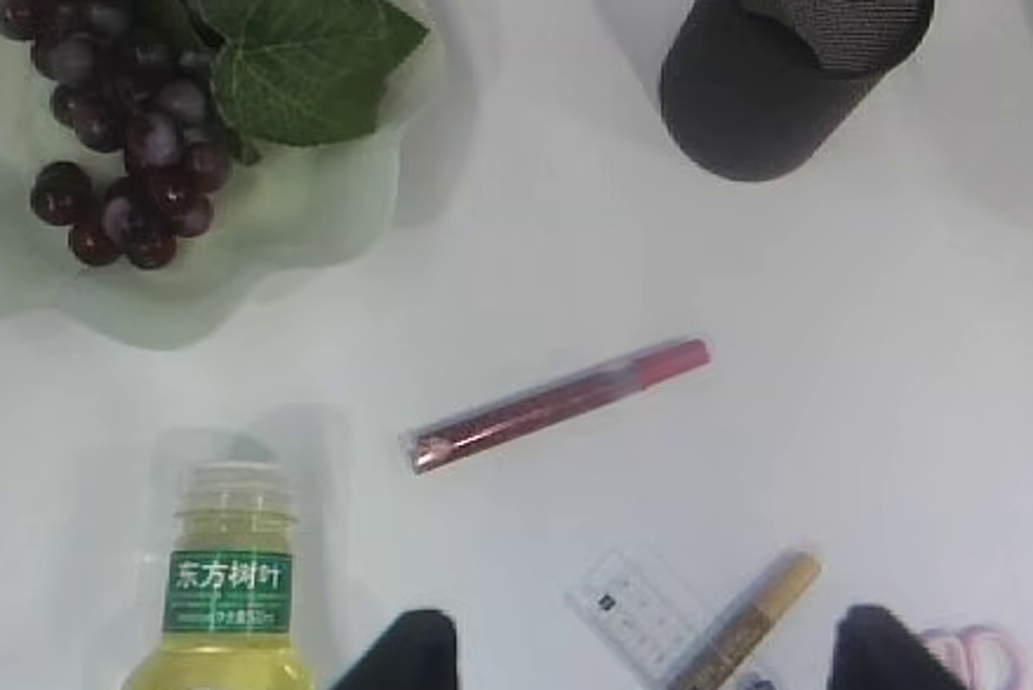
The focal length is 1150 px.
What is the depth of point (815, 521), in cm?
49.3
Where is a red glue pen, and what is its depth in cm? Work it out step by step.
Pixel: (556, 399)
Endpoints: (407, 456), (707, 344)
Apparent span = sqrt((707 - 407)**2 + (456 - 344)**2) = 320 px
Real span ~ 13.3 cm
Depth = focal length * real span / apparent span = 1150 * 13.3 / 320 = 47.8 cm
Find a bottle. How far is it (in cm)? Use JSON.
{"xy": [212, 681], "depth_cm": 37.2}
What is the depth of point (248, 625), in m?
0.387
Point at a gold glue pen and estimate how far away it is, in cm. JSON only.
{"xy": [777, 594], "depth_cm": 47.2}
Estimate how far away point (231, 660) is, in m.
0.379
